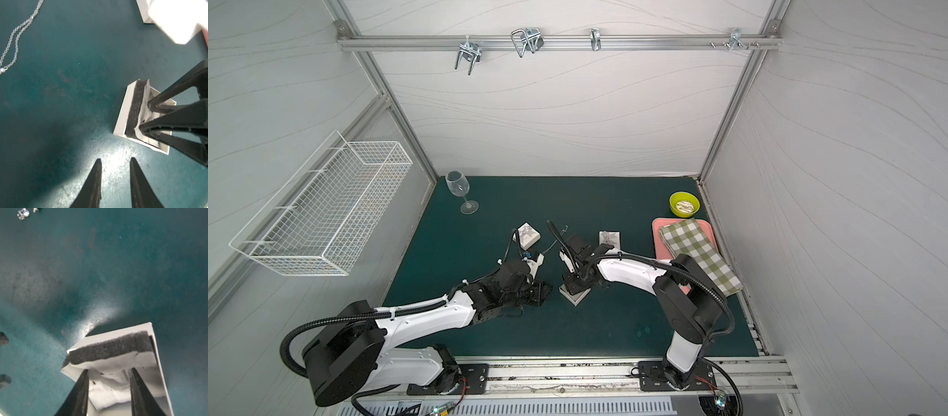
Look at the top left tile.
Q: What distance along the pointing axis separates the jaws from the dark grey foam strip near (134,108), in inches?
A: 3 inches
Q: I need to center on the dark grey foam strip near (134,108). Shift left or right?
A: Right
